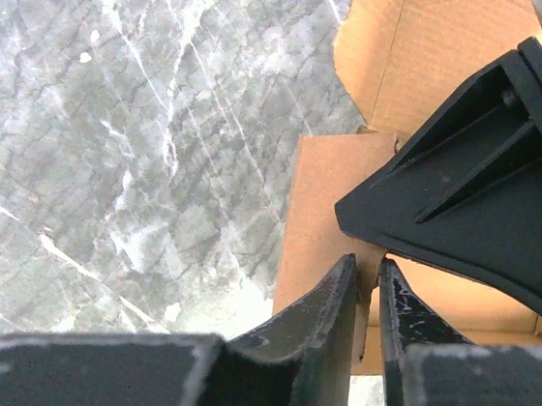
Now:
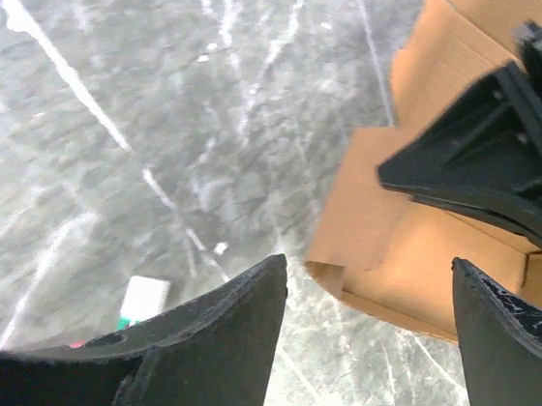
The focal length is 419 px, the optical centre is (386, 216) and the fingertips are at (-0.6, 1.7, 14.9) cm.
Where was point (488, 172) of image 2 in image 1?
[503, 242]
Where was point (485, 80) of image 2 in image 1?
[488, 74]
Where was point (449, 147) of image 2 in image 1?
[436, 183]
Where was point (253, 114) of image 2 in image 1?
[177, 126]
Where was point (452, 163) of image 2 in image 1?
[443, 213]
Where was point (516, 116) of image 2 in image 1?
out of view
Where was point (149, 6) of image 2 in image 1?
out of view
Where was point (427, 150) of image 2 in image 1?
[403, 182]
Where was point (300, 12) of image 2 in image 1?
out of view
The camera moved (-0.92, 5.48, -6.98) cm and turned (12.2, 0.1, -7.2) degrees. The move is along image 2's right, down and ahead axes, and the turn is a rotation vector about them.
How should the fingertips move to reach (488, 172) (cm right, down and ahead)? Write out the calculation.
Same point in image 1: (503, 242)
Lens distortion: small
With the camera's turn undone = (503, 242) rotated by (-12.2, -0.1, 7.2) degrees = (497, 349)
Shift in y = 349 - 172 = 177 px
Pixels from centre = 349 - 216 = 133 px
Depth = (focal length · move down - pixels from centre · move ahead) / shift = (419 · 5.48 - 133 · (-6.98)) / 177 = (2296.12 - (-928.34)) / 177 = 3224.46 / 177 = 18.2 cm
Right of the camera = (x - centre x) · depth / focal length = (488 - 386) · 18.2 / 419 = 4.4 cm
Down from the camera = (y - centre y) · depth / focal length = (172 - 216) · 18.2 / 419 = -1.9 cm
From the fingertips = (right, down, depth) - fingertips = (4.4, -1.9, 18.2) - (-0.6, 1.7, 14.9) = (5.0, -3.6, 3.3) cm
Between the fingers? no
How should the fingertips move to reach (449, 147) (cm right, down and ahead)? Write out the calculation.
Same point in image 1: (436, 183)
Lens distortion: small
With the camera's turn undone = (436, 183) rotated by (-12.2, -0.1, 7.2) degrees = (434, 279)
Shift in y = 279 - 147 = 132 px
Pixels from centre = 279 - 216 = 63 px
Depth = (focal length · move down - pixels from centre · move ahead) / shift = (419 · 5.48 - 63 · (-6.98)) / 132 = (2296.12 - (-439.74)) / 132 = 2735.86 / 132 = 20.7 cm
Right of the camera = (x - centre x) · depth / focal length = (449 - 386) · 20.7 / 419 = 3.1 cm
Down from the camera = (y - centre y) · depth / focal length = (147 - 216) · 20.7 / 419 = -3.4 cm
From the fingertips = (right, down, depth) - fingertips = (3.1, -3.4, 20.7) - (-0.6, 1.7, 14.9) = (3.7, -5.1, 5.8) cm
Between the fingers? no
